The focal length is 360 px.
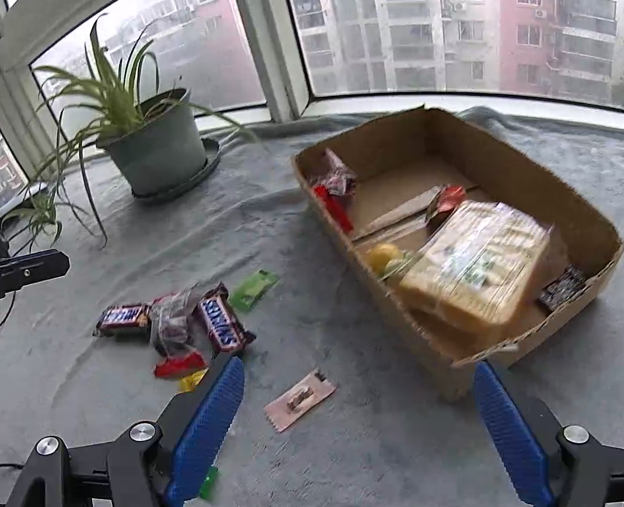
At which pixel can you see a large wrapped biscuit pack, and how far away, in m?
(476, 262), 0.217 m

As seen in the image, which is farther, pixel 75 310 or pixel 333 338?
pixel 75 310

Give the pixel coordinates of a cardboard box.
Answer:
[595,223]

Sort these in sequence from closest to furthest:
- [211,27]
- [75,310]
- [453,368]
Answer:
[453,368], [75,310], [211,27]

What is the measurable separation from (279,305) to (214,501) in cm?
16.3

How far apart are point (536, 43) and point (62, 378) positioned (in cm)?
69.0

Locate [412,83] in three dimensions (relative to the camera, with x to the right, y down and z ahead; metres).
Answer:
(0.137, -0.244, 0.459)

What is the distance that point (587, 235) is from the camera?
21.2cm

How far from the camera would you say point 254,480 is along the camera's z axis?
198mm

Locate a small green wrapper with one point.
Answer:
(208, 482)

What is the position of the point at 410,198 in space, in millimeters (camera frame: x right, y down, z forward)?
(94, -54, 338)

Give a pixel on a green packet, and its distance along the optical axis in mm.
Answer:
(254, 290), 308 mm

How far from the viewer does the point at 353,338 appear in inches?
10.04

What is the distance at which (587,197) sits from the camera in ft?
0.942

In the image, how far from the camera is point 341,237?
0.243 metres

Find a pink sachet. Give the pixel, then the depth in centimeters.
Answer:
(299,399), 23.0 centimeters

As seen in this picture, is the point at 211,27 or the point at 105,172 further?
the point at 105,172

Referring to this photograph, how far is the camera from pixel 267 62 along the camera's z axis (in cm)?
43.7

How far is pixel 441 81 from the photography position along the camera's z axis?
0.440 metres

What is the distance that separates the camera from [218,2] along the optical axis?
431 millimetres

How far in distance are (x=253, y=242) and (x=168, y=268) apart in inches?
3.93

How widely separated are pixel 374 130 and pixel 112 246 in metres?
0.359
